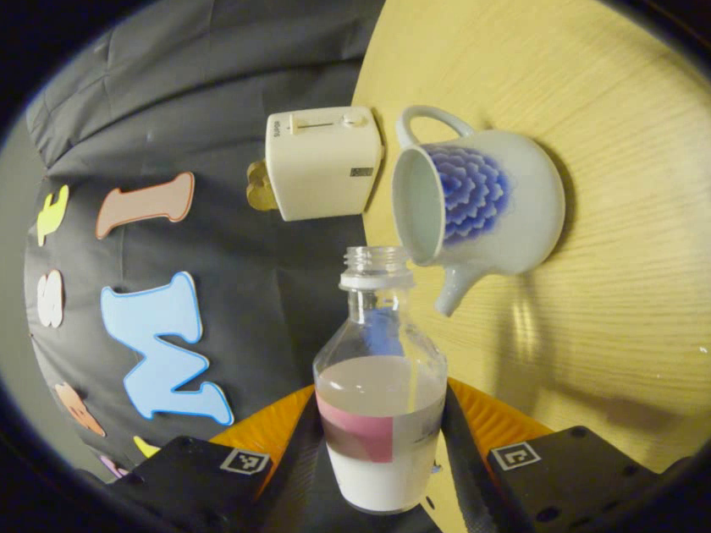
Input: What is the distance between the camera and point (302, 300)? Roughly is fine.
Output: 0.52 m
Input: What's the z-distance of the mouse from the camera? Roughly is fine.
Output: mouse not visible
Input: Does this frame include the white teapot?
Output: yes
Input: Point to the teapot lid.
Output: no teapot lid visible
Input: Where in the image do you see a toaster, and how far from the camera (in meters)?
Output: (322, 162), 0.33 m
